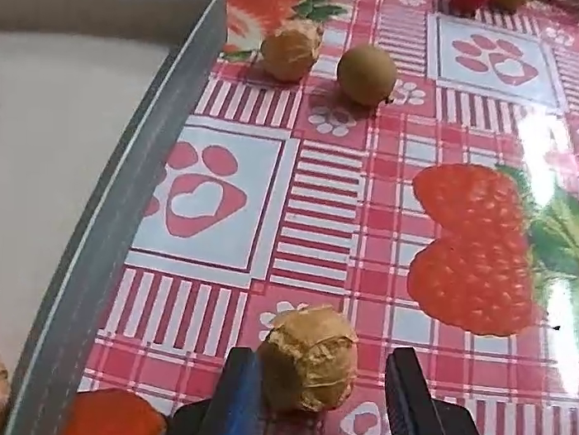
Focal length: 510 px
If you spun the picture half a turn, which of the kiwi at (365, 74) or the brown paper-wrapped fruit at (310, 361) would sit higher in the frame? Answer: The brown paper-wrapped fruit.
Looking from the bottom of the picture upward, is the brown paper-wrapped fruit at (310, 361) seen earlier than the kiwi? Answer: Yes.
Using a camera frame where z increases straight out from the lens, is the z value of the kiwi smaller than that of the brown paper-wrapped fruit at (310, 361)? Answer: No.
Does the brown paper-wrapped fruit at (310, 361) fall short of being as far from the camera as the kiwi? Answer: Yes.
